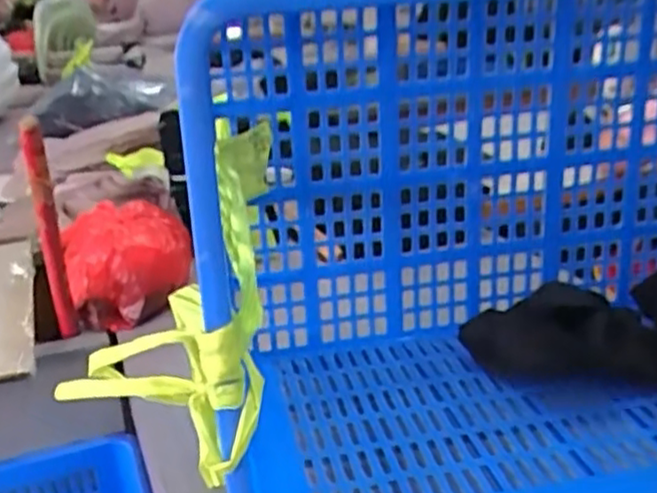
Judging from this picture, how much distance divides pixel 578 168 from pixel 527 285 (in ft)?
0.477

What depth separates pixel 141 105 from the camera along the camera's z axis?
69.11 inches

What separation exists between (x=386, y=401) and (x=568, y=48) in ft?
1.457

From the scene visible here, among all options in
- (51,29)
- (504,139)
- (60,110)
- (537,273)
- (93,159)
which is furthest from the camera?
(51,29)

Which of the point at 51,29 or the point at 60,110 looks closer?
the point at 60,110

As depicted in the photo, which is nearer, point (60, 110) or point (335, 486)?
point (335, 486)

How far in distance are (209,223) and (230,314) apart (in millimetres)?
62

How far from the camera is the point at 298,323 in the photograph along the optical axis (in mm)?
789

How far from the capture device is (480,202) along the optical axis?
2.639 feet

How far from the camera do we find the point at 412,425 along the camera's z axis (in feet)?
2.222

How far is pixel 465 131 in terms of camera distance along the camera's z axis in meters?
0.788

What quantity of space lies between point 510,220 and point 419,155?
0.163 m

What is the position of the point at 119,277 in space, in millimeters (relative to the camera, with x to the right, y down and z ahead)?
(-265, 40, 895)

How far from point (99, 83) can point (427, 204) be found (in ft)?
4.310

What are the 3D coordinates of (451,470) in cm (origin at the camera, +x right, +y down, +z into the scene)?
(10.4, 19.0, 61.2)

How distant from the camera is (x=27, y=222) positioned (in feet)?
4.064

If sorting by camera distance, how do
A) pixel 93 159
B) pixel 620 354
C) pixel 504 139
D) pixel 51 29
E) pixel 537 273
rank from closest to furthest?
pixel 620 354, pixel 504 139, pixel 537 273, pixel 93 159, pixel 51 29

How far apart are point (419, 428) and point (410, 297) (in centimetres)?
18.0

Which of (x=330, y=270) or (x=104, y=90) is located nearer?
(x=330, y=270)

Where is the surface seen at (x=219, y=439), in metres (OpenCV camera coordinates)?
(-0.073, 0.128, 0.473)

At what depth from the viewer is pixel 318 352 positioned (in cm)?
79.6

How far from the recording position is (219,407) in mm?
465

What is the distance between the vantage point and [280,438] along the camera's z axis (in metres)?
0.674
